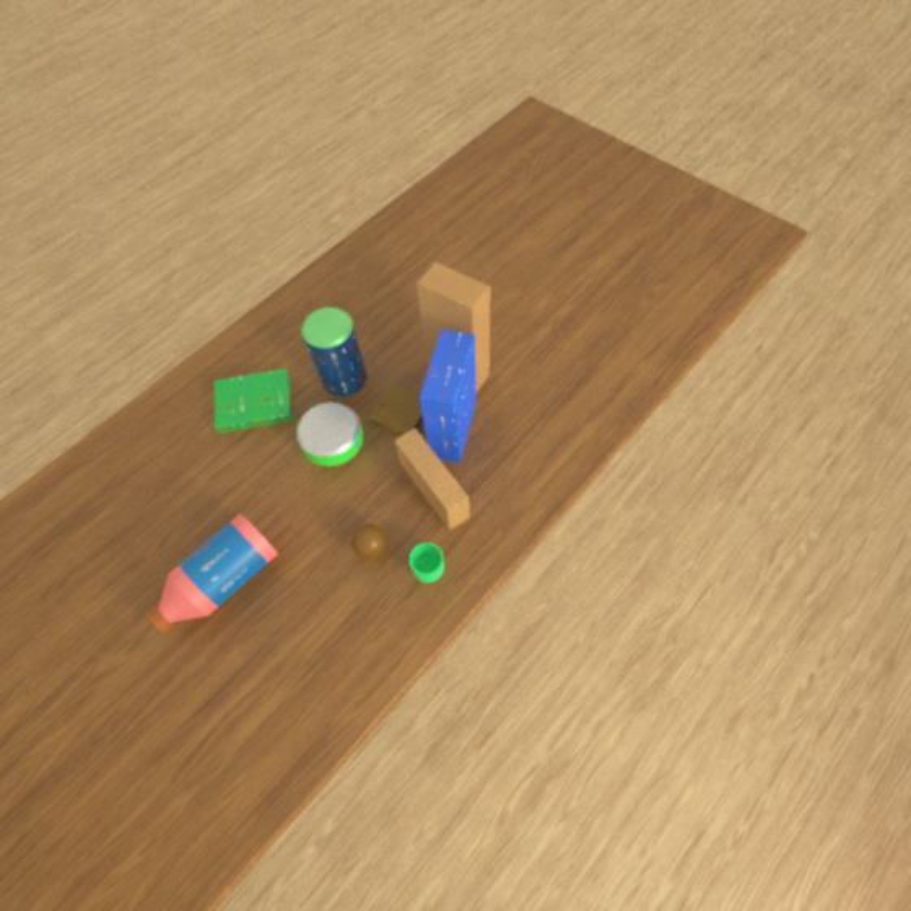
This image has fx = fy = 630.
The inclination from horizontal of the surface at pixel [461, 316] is 90 degrees.
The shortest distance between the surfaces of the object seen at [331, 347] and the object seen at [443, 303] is 3.5 in.
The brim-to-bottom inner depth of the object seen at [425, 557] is 1.2 in.
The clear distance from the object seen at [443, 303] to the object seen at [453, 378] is 0.4 in.
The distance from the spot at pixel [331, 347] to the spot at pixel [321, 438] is 4.8 in.
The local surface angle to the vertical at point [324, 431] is 90 degrees.
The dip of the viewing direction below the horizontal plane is 62 degrees.
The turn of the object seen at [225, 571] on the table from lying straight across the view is 46 degrees.
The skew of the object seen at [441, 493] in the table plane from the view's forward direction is 30 degrees.
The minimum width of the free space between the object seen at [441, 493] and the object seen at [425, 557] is 1.4 in.
